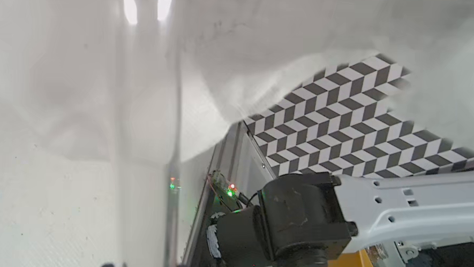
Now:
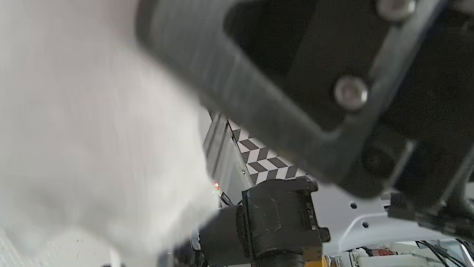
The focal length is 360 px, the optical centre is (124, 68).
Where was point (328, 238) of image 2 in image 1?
[355, 232]
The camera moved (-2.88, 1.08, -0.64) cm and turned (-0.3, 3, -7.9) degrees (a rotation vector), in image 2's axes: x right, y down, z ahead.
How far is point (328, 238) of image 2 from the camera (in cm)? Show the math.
Match in image 1: (355, 232)
Lens distortion: small, but non-square pixels can throw off triangulation
Estimated depth ≈ 35.8 cm
